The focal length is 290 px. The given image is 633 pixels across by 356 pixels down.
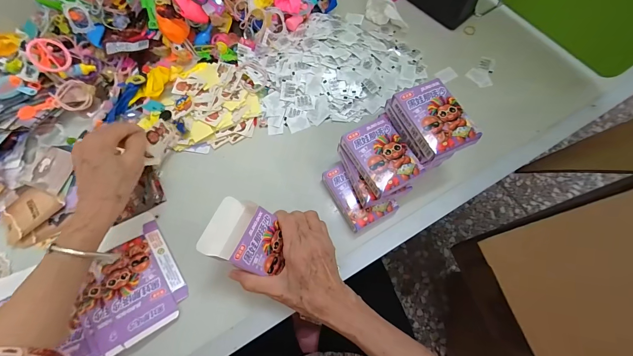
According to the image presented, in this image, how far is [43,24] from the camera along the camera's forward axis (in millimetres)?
450

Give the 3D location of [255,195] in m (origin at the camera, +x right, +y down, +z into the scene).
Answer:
(-0.092, 0.026, 0.445)

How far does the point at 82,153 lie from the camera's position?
12.14 inches

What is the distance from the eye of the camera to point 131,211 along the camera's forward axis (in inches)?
16.15

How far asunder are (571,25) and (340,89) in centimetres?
46.2

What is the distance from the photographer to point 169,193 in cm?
42.4

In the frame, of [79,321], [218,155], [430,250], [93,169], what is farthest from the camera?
[430,250]

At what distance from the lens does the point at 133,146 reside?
0.351m

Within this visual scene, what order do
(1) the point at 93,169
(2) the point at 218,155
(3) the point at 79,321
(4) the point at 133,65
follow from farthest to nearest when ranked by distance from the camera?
(4) the point at 133,65 → (2) the point at 218,155 → (3) the point at 79,321 → (1) the point at 93,169

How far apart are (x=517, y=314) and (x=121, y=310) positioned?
456 mm

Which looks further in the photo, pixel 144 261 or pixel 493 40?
pixel 493 40

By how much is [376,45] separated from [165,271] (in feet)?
1.510

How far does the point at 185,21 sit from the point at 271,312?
0.458 metres

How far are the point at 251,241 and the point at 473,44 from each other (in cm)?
48.1

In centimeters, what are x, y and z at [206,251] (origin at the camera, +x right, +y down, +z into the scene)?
(-11.5, 7.6, 30.5)

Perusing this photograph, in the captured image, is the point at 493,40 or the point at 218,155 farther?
the point at 493,40

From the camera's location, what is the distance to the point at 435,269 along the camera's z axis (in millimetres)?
985

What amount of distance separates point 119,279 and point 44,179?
19.4 cm

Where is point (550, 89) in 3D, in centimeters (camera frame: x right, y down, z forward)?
(37.4, -14.1, 46.8)

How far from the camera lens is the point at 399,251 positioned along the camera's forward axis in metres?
1.009

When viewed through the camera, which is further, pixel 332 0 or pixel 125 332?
pixel 332 0

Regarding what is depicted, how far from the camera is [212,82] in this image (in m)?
0.460

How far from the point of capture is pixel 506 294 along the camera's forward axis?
336mm
